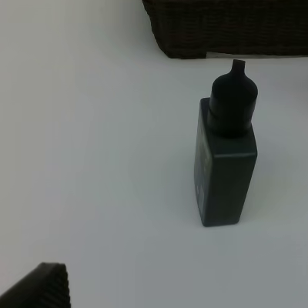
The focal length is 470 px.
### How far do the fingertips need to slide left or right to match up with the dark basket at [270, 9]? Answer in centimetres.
Maybe 7.4 cm right.

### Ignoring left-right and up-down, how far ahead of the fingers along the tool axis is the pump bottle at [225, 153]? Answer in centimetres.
Looks like 20.3 cm.

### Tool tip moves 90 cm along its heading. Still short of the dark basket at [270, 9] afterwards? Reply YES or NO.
NO

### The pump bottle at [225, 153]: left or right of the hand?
My answer: right.

